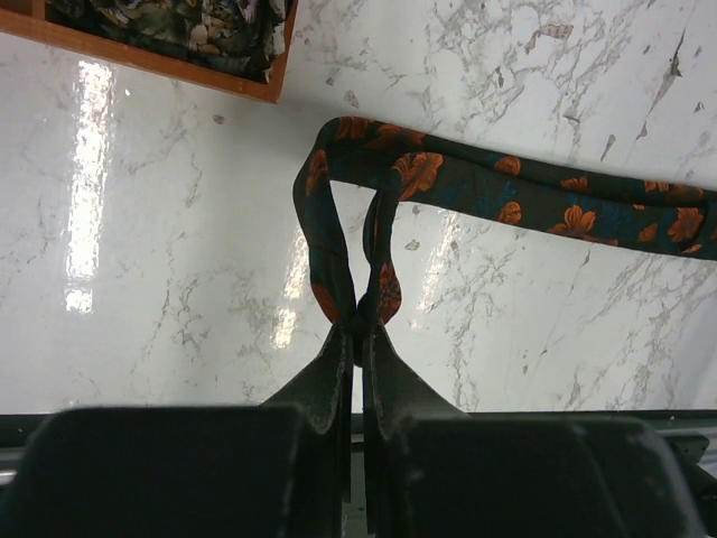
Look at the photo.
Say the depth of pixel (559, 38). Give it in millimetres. 286 mm
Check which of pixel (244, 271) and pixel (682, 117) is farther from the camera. Pixel (682, 117)
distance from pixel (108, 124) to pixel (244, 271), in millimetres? 104 mm
